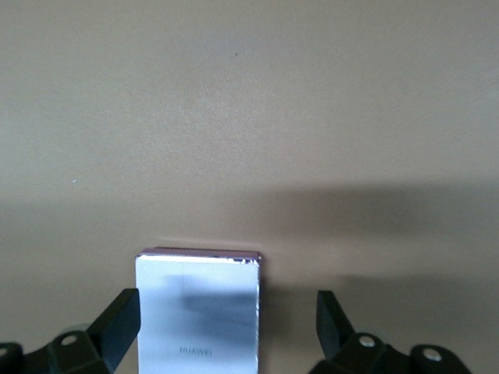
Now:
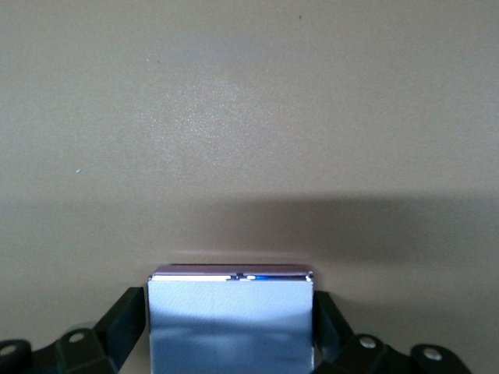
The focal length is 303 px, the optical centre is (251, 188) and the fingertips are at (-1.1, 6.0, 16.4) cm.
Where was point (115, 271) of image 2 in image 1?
[106, 257]
